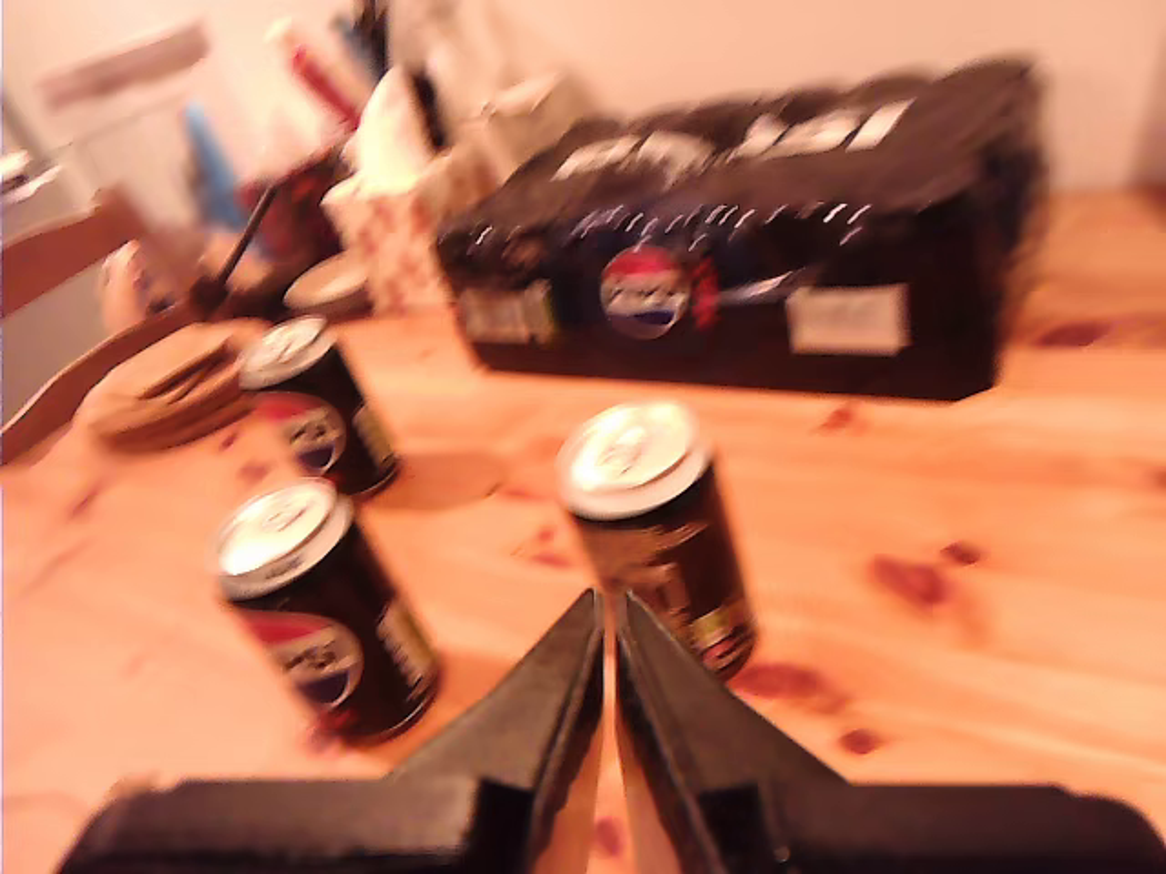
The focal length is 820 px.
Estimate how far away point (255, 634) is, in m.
0.343
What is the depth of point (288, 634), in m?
0.338
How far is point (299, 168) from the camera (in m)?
0.907
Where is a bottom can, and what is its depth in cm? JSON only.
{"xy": [301, 574], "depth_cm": 32.6}
